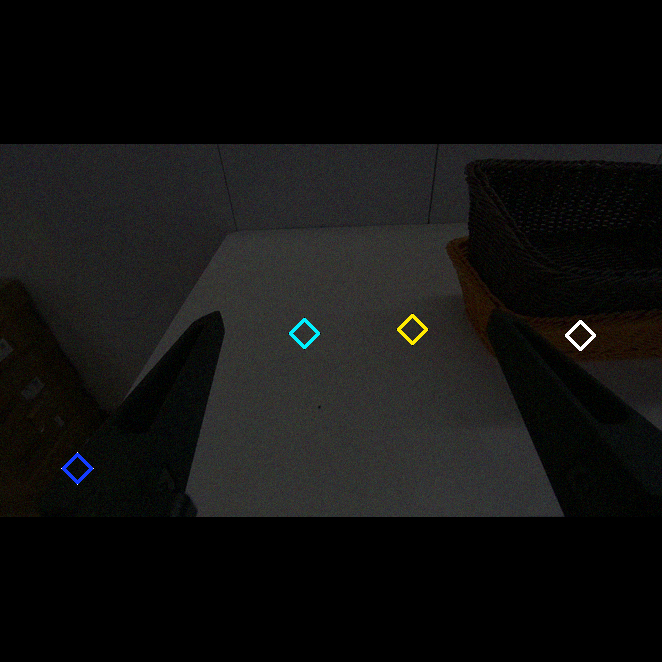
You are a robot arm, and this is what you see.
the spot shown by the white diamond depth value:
337 mm
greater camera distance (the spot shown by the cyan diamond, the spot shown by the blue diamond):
the spot shown by the cyan diamond
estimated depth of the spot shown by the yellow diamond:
460 mm
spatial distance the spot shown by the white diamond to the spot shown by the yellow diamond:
184 mm
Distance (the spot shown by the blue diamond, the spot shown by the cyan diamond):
399 mm
